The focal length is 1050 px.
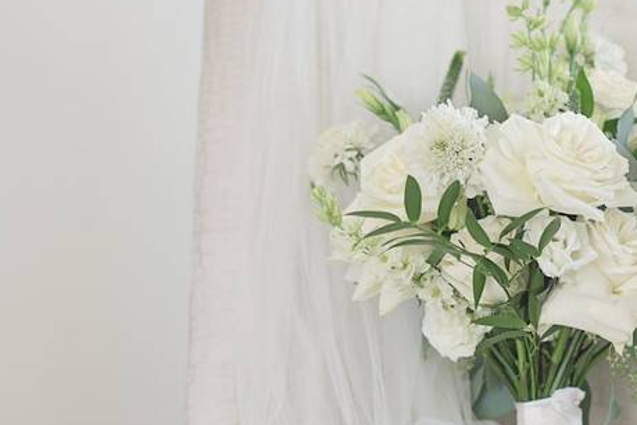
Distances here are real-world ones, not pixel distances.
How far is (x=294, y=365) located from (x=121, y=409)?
1.78 ft

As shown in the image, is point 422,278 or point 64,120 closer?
point 422,278

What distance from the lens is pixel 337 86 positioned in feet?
3.45

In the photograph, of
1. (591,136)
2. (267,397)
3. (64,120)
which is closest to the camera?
(591,136)

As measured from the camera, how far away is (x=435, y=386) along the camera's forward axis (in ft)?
3.19

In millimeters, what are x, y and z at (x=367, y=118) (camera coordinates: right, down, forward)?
(48, -92, 1038)

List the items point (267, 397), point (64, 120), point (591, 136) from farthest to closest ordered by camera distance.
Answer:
point (64, 120) > point (267, 397) > point (591, 136)

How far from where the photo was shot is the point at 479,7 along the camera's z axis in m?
1.09

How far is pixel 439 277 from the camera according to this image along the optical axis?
91 centimetres

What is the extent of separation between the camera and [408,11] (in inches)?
42.0

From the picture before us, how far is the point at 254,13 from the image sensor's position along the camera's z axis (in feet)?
3.56

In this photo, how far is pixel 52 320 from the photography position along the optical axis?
1.44 m

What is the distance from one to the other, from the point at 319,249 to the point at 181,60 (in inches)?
21.6

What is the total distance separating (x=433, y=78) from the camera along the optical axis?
105 cm

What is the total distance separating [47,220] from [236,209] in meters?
0.48

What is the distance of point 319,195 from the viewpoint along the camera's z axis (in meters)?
0.91

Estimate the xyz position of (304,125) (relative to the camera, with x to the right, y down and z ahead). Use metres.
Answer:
(-0.01, -0.08, 1.04)

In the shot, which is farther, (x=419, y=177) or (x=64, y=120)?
(x=64, y=120)

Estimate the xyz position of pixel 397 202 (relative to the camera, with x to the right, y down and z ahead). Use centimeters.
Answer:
(7, -1, 88)

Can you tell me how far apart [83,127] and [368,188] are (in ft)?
2.17

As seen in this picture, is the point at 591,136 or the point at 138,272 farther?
the point at 138,272

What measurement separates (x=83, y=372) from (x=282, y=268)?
1.81 feet

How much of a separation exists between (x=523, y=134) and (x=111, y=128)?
763 mm
